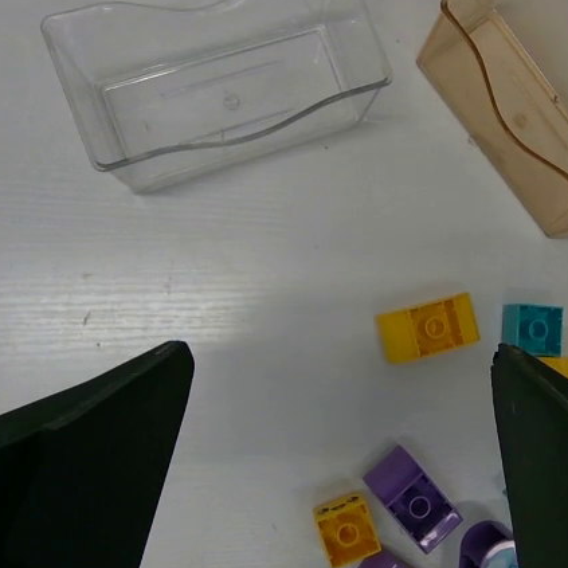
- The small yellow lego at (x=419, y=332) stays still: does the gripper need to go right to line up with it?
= yes
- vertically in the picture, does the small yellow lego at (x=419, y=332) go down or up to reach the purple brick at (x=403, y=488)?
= down
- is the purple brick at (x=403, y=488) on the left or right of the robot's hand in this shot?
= right
